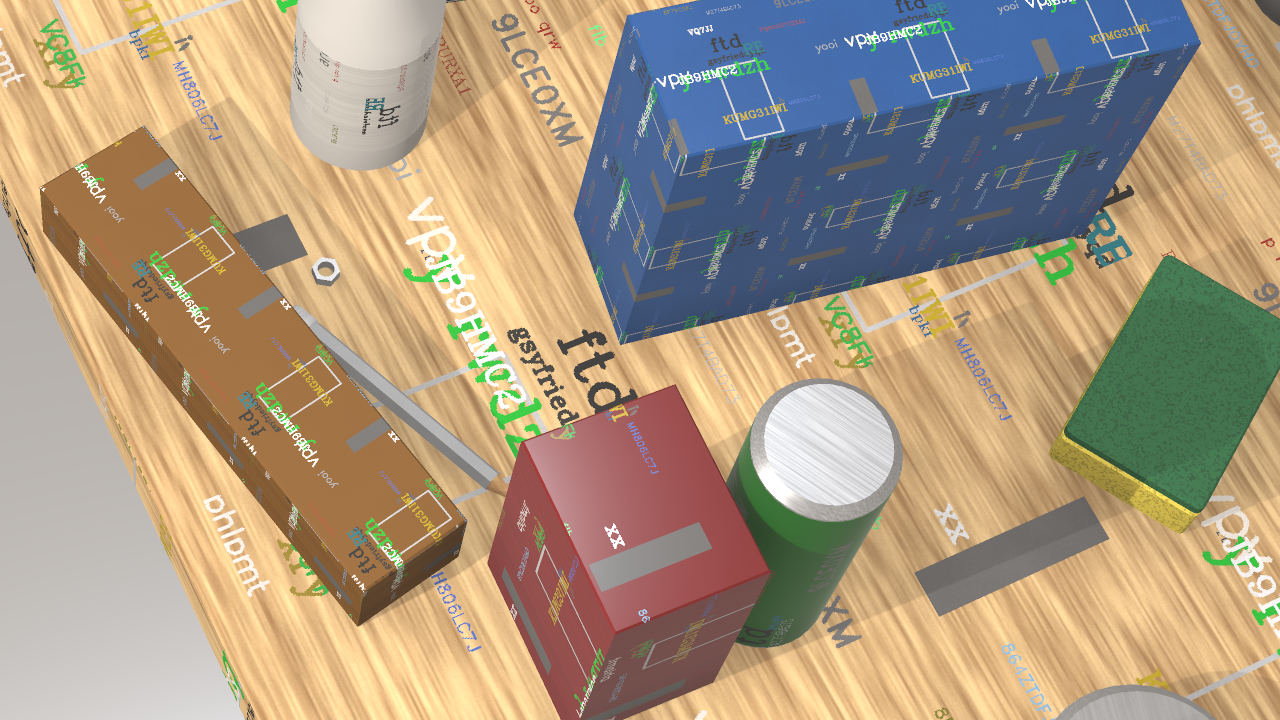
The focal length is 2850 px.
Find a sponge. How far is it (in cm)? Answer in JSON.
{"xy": [1172, 395], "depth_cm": 111.4}
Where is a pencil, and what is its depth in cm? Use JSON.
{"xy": [407, 409], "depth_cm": 108.3}
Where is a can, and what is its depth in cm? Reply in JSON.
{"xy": [811, 496], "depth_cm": 95.4}
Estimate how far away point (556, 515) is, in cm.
95.9
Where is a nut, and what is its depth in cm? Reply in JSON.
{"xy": [326, 264], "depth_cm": 111.1}
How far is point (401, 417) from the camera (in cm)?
108.5
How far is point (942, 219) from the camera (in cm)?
110.9
